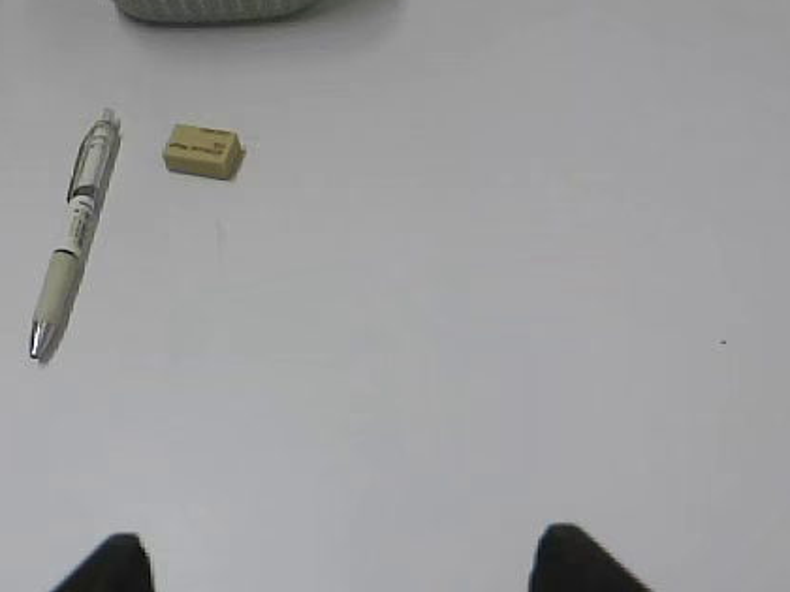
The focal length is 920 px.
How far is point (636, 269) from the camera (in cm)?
39.0
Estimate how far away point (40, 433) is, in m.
0.372
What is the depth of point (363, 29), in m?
0.478
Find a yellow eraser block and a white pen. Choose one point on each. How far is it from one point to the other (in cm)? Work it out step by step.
Yellow eraser block: at (196, 151), depth: about 43.0 cm
White pen: at (100, 143), depth: about 44.9 cm
Gap across the image: about 5.0 cm
Depth gap = 44.9 - 43.0 = 1.9 cm
Distance = sqrt(gap across the image^2 + depth gap^2) = sqrt(5.0^2 + 1.9^2) = 5.3 cm
